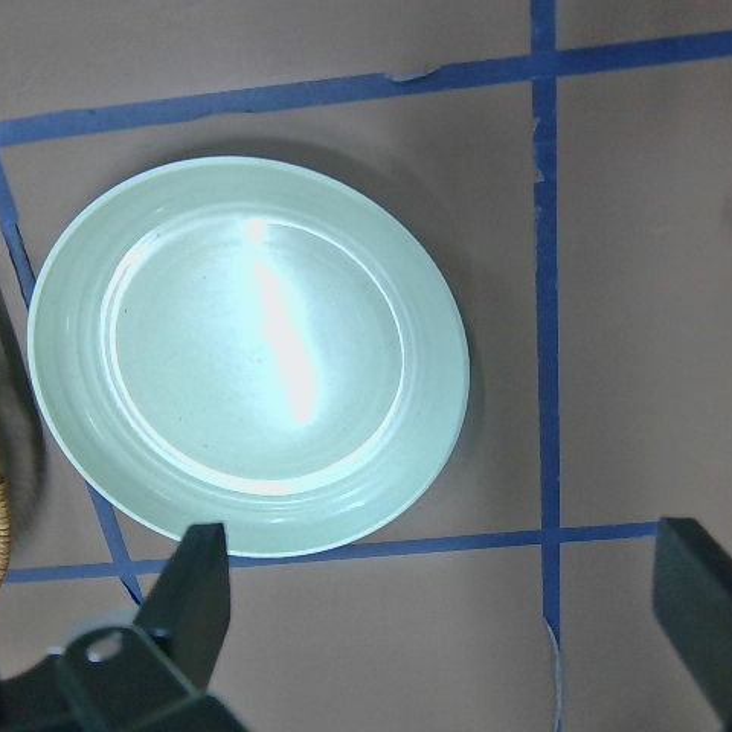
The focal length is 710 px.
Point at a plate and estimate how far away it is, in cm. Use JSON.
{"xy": [249, 349], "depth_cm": 33.5}
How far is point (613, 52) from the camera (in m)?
0.28
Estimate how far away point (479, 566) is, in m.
0.40
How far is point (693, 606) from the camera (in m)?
0.12
